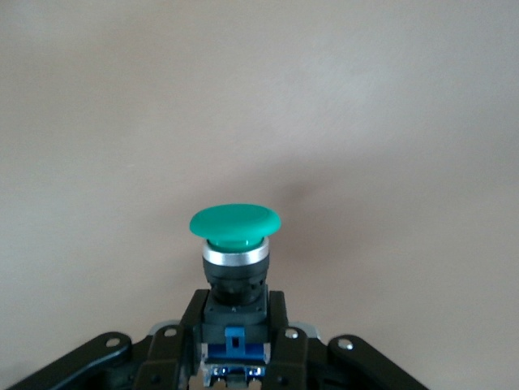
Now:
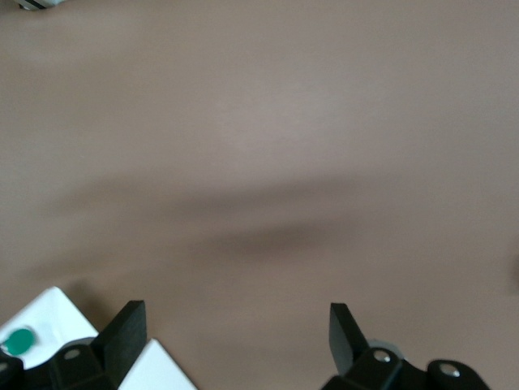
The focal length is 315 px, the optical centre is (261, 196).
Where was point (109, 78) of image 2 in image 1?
[144, 42]
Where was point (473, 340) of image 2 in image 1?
out of view
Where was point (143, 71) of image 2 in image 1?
[190, 20]
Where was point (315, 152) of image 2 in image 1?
[475, 81]
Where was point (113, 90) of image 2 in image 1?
[153, 58]
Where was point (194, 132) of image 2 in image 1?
[281, 93]
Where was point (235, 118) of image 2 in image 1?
[340, 56]
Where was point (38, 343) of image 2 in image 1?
out of view
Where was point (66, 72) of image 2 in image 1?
[82, 49]
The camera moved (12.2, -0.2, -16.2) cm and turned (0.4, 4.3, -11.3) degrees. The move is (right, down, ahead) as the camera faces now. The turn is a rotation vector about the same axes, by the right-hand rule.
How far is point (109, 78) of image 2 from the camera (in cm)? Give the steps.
Match in image 1: (144, 42)
Lens distortion: small
Corrected for the turn = (144, 42) rotated by (-0.4, -4.3, 11.3) degrees = (150, 18)
Shift in y = 18 − 78 = -60 px
Pixels from centre = 18 − 196 = -178 px
Depth = (focal length × move down − pixels from centre × move ahead) / shift = (315 × (-0.2) − (-178) × (-16.2)) / (-60) = (-63 − 2883.6) / (-60) = -2946.6 / (-60) = 49.1 cm
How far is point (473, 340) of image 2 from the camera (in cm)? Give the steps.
Match in image 1: out of view, so can't triangulate
Estimated depth ≈ 50.9 cm
